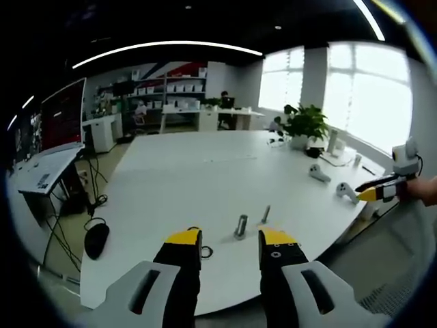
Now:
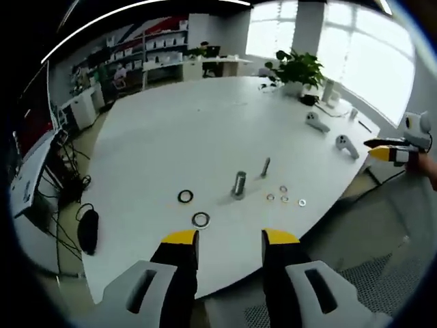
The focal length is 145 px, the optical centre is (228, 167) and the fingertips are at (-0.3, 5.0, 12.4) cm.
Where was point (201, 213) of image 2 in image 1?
[206, 247]
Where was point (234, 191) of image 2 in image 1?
[237, 232]
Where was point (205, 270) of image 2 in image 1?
[203, 294]
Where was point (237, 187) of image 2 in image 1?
[240, 229]
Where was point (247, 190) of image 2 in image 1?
[248, 232]
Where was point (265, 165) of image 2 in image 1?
[266, 211]
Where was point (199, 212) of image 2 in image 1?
[204, 246]
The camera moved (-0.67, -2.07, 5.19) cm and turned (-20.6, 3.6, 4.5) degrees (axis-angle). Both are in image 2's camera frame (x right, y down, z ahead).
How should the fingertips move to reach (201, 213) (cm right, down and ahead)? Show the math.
Match in image 1: (206, 247)
Lens distortion: too large to triangulate
Depth ≈ 27.8 cm
Right of the camera ≈ -5.4 cm
Down from the camera ≈ 9.2 cm
Offset = (right, down, depth) - fingertips = (-5.4, 9.2, 27.8) - (-0.3, 5.0, 12.4) = (-5.1, 4.2, 15.4) cm
Would closing now pinch that exact spot? no
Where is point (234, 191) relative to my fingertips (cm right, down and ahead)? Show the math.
Match in image 1: (237, 232)
Lens distortion: too large to triangulate
Depth ≈ 30.6 cm
Right of the camera = (x - centre x) · depth / focal length = (234 - 228) · 30.6 / 145 = 1.3 cm
Down from the camera = (y - centre y) · depth / focal length = (191 - 167) · 30.6 / 145 = 5.1 cm
Offset = (right, down, depth) - fingertips = (1.3, 5.1, 30.6) - (-0.3, 5.0, 12.4) = (1.6, 0.1, 18.2) cm
Would closing now pinch that exact spot? no
